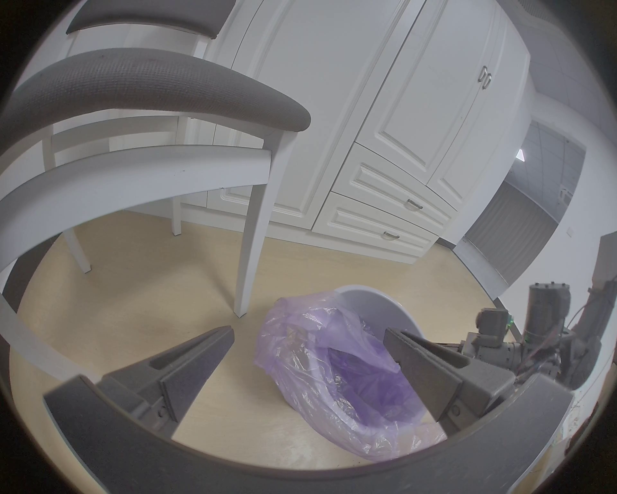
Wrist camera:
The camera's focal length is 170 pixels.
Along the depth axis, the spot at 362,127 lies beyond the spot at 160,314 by 129 millimeters.
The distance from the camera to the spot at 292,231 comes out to 669 millimeters.
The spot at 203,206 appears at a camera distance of 512 millimeters.
